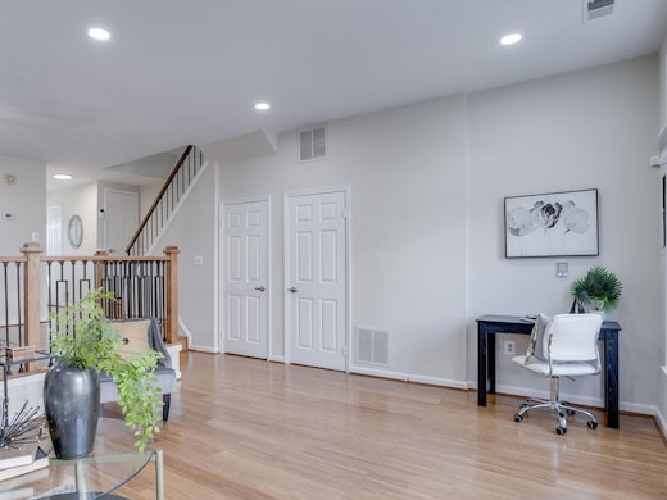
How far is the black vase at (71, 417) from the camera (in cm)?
178.6
